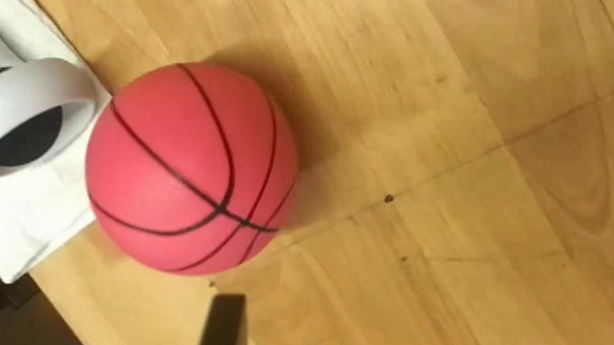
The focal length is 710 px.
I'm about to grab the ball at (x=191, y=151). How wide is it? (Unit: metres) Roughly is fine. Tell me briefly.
About 0.11 metres.
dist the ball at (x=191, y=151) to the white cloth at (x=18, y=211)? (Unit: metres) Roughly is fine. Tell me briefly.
0.24 metres
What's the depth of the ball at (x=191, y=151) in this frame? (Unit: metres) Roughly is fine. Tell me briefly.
About 0.35 metres.
